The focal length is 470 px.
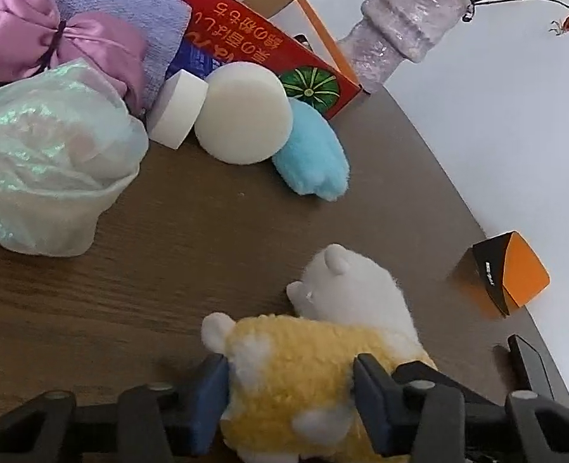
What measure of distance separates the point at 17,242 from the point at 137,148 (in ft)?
0.178

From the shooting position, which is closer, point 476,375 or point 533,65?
point 476,375

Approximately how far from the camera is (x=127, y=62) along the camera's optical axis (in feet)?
0.675

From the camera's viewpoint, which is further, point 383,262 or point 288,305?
point 383,262

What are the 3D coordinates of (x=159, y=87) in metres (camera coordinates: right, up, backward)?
(-0.071, 0.082, -0.255)

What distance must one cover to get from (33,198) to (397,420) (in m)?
0.122

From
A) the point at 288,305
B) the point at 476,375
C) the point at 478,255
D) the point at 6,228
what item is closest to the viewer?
the point at 6,228

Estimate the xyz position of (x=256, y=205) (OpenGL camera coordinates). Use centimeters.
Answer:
(-1.7, 1.6, -29.5)

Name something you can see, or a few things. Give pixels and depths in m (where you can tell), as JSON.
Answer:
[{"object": "open red cardboard box", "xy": [245, 35], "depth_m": 0.336}, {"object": "purple satin bow", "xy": [24, 28], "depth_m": 0.170}, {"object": "iridescent mesh pouch", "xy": [50, 167]}]

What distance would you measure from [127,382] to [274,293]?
0.361ft

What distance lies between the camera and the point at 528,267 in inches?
23.29

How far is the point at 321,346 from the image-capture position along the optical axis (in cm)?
14.6

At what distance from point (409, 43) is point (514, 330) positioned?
0.461 metres

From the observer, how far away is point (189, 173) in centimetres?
26.6

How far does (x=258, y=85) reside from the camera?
268 mm

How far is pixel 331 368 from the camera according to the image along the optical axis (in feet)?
0.462

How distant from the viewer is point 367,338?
155 mm

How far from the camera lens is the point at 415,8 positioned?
2.164 ft
